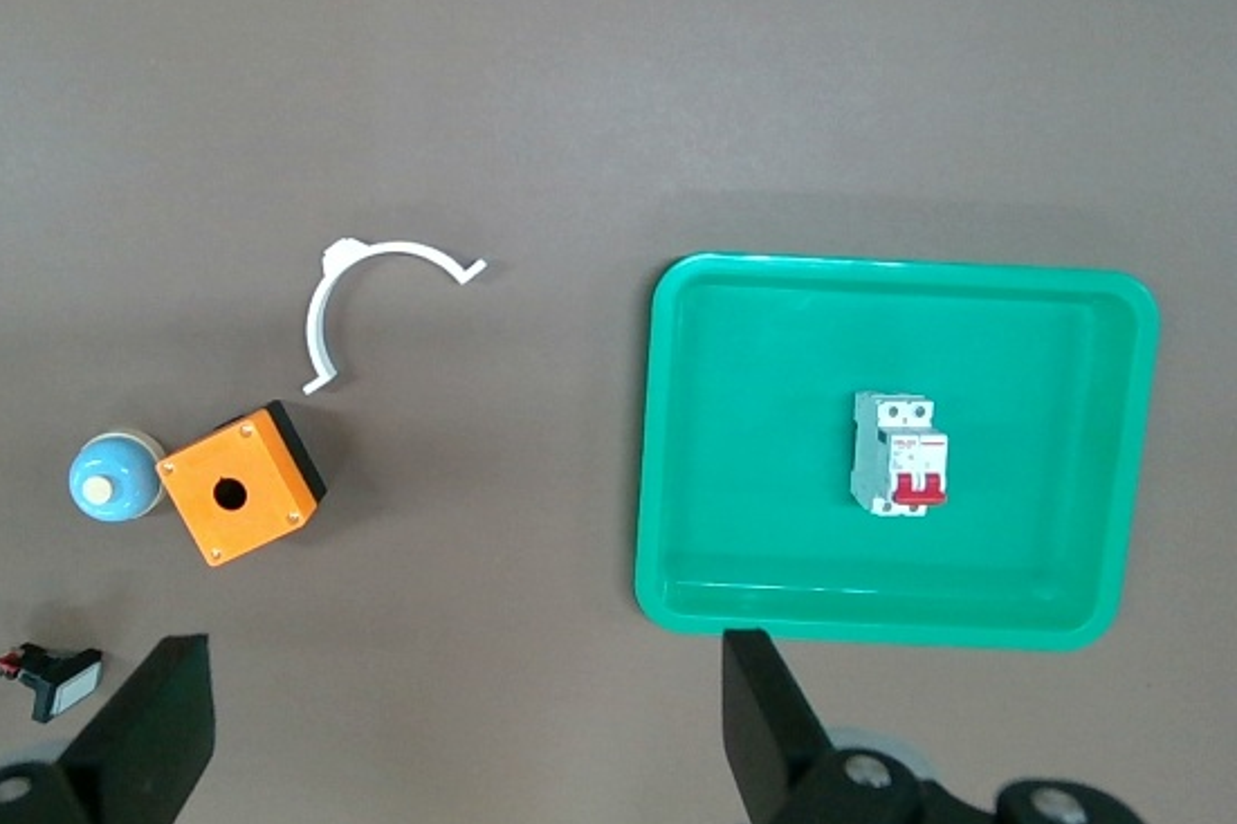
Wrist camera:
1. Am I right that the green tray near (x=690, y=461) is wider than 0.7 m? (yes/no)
no
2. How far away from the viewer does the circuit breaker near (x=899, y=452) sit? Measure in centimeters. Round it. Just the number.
54
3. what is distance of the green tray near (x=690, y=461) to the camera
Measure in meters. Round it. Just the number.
0.61
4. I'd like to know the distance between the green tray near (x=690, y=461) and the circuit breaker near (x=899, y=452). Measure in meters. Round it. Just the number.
0.14
